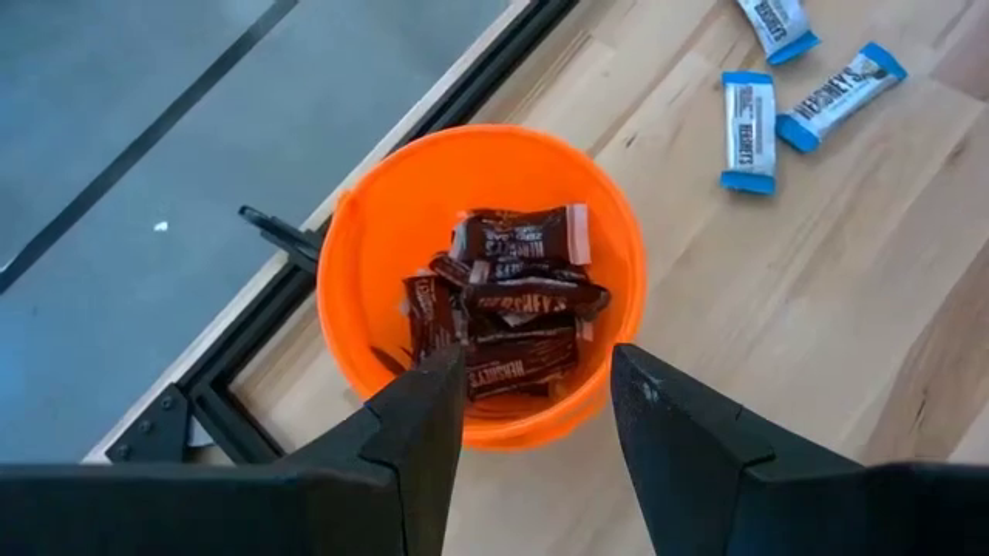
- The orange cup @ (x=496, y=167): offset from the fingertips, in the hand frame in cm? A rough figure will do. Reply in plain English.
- Roughly 1 centimetre to the left, 2 centimetres up and 17 centimetres forward.
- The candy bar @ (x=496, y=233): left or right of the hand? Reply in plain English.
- Going by the photo, left.
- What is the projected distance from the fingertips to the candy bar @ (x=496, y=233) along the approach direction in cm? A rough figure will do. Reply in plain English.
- I'd say 16 centimetres.
